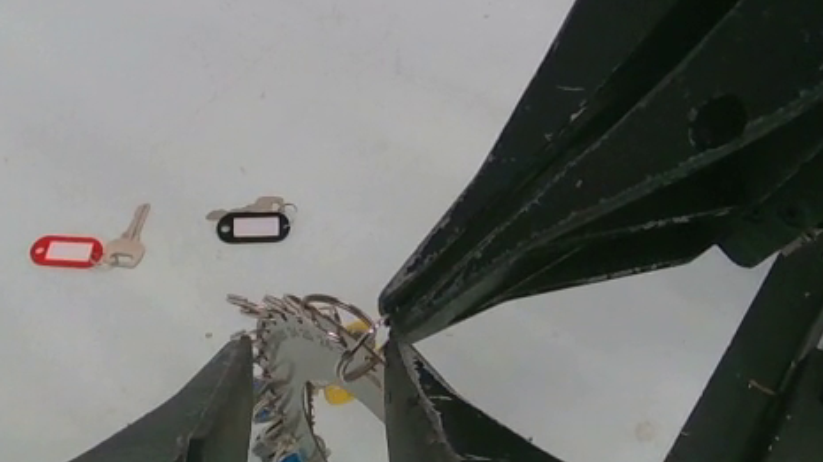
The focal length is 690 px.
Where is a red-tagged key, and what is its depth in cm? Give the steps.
Position in the image: (73, 252)
Opposite edges: (30, 249), (101, 254)
Span in the image = √((101 − 30)² + (254 − 249)²) = 71 px
Physical span ≈ 4.8 cm
Distance = focal length × physical span / span in the image = 690 × 4.8 / 71 = 46.6 cm
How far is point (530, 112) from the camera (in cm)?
13.5
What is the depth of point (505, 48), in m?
0.562
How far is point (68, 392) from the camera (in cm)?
40.0
